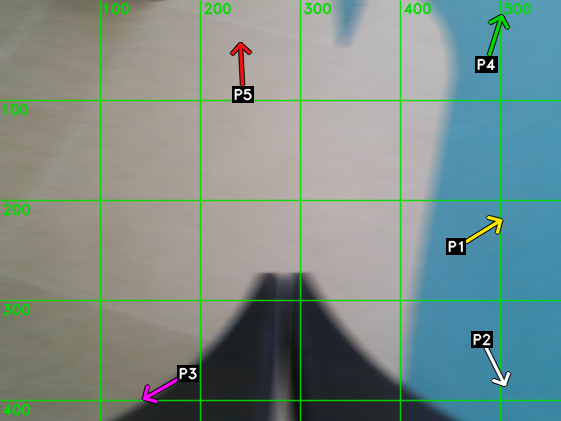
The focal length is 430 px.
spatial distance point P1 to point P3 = 277 millimeters
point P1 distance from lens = 330 millimeters
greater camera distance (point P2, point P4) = Point P4
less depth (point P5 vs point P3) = Point P3
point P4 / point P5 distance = 260 millimeters
